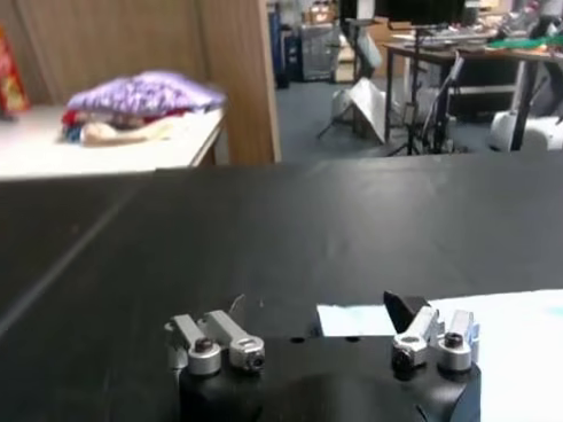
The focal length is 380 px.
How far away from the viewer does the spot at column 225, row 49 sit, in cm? Maybe 110 cm.
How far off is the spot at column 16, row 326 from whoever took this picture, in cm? Looks like 28 cm.
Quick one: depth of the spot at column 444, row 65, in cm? Maybe 200 cm.
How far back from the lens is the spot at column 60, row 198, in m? Approximately 0.49 m.
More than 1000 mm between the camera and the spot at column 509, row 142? yes
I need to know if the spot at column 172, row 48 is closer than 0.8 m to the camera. no
